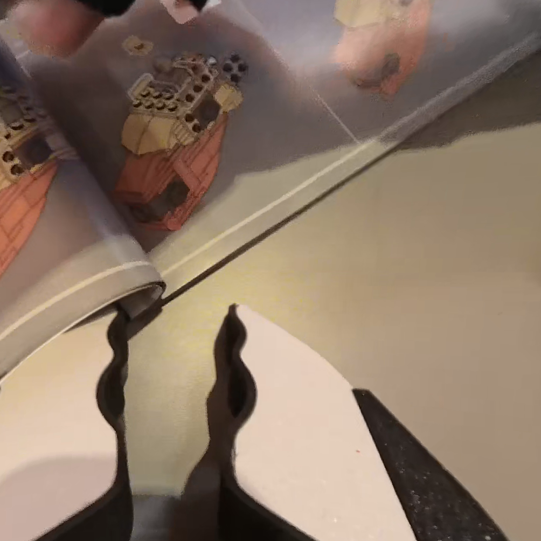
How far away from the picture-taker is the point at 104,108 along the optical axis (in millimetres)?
160

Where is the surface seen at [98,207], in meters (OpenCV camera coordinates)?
(-0.050, -0.017, 0.121)

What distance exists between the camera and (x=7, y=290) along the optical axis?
0.106 meters

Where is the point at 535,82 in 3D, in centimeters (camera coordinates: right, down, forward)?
(9.3, -6.5, 20.1)

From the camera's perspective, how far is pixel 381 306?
0.158m

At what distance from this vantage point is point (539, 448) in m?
0.152

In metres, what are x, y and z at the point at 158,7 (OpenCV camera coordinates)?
(-0.045, -0.096, 0.179)

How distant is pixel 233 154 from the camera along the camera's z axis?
16.4 centimetres

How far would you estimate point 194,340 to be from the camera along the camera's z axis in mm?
140

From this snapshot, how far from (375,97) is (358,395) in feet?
0.415

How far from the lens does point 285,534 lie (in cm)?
6.1

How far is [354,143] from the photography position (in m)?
0.177

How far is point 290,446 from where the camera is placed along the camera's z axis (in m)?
0.077
